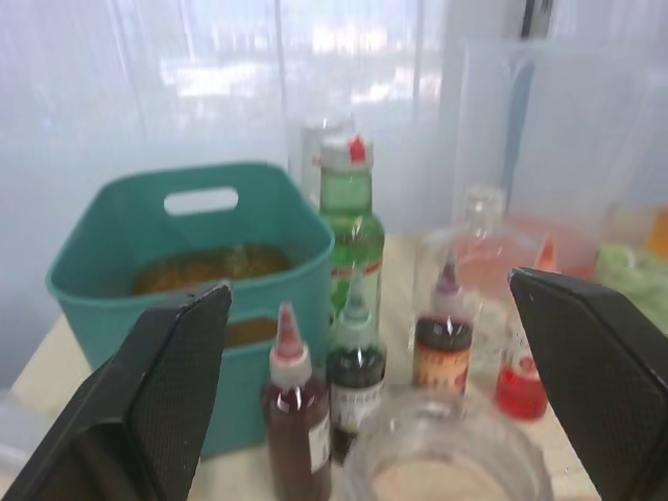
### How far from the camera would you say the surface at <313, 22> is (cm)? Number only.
61.0

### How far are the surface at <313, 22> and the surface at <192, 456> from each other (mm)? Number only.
656

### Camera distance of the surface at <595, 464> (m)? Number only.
0.071

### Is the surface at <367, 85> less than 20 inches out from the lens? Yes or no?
no

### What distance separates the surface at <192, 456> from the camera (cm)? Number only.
7.3

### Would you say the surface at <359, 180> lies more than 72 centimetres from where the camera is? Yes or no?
no

